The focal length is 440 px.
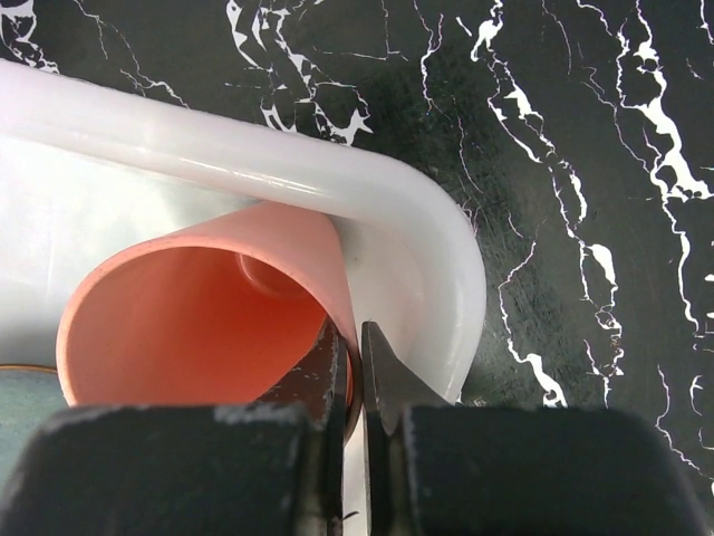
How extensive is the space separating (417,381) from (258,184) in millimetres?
66

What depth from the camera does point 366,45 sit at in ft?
0.729

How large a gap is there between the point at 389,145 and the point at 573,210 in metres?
0.108

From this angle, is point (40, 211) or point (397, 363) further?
point (40, 211)

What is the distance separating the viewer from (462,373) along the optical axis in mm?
129

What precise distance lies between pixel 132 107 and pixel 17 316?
21.9 cm

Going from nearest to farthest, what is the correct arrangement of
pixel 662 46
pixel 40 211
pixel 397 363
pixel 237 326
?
pixel 397 363 → pixel 237 326 → pixel 662 46 → pixel 40 211

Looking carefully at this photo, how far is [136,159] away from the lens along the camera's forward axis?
0.384ft

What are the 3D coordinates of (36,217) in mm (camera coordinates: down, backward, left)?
(-32, -245, 185)

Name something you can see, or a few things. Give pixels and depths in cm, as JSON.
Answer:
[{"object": "plastic bin", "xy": [424, 223], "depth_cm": 11.6}, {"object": "pink cup", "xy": [200, 314], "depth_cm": 18.1}]

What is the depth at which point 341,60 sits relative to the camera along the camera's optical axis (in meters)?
0.224

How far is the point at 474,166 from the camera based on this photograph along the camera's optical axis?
0.236m

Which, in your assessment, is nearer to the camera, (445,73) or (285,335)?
(285,335)

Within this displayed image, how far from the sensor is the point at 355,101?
22.9cm

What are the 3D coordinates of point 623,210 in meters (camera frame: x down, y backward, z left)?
(-0.034, -0.239, -0.144)

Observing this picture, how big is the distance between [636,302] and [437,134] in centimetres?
15.1

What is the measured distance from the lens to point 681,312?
0.828 ft

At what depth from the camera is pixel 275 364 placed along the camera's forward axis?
0.185m
